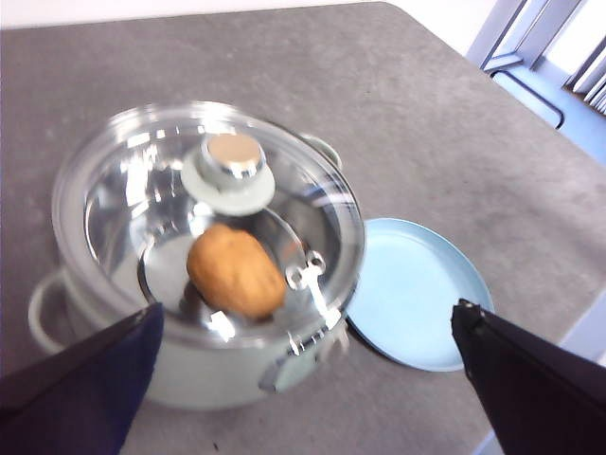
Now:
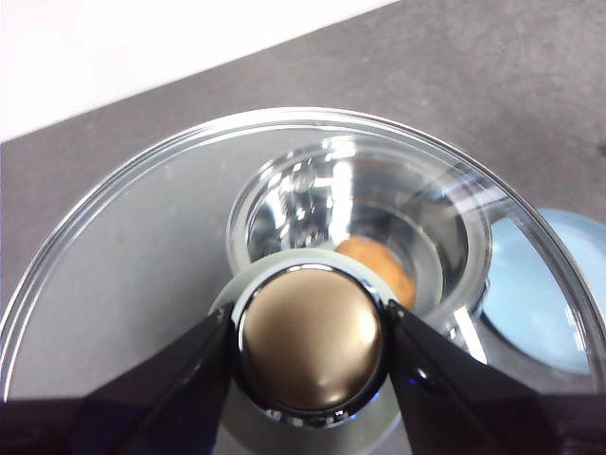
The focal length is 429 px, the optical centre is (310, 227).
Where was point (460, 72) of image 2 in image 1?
[321, 87]
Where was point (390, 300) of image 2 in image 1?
moved
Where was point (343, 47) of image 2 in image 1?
[206, 39]
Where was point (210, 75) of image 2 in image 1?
[43, 34]
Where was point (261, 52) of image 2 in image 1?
[111, 23]
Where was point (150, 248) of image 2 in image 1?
out of view
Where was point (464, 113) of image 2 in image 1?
[324, 124]
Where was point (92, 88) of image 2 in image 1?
out of view
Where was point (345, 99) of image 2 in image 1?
[207, 89]
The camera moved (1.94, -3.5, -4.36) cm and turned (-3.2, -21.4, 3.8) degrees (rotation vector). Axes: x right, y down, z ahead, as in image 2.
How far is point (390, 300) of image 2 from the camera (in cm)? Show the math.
Same point in image 1: it moved, so can't triangulate
Estimated depth ≈ 12.6 cm
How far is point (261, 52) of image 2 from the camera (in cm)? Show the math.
Same point in image 1: (111, 23)
Lens distortion: small
With the camera's turn undone = (111, 23) rotated by (3.2, 21.4, -3.8) degrees = (269, 22)
Shift in y = 22 - 52 = -30 px
Pixels from centre = 22 - 227 = -205 px
Depth = (focal length · move down - pixels from centre · move ahead) / shift = (429 · (-3.5) - (-205) · (-4.36)) / (-30) = (-1501.5 - 893.8) / (-30) = -2395.3 / (-30) = 79.8 cm
